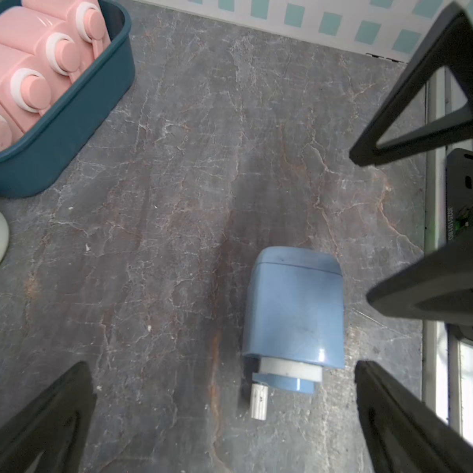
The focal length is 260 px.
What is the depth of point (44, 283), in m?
0.233
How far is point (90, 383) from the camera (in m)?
0.100
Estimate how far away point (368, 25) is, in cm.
40.9
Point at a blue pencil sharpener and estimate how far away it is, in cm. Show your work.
Pixel: (294, 308)
Endpoints: (243, 333), (343, 332)
Apparent span = sqrt((343 - 243)^2 + (333 - 332)^2) = 100 px
Actual span: about 5.5 cm
Distance = focal length * actual span / apparent span = 260 * 5.5 / 100 = 14.3 cm
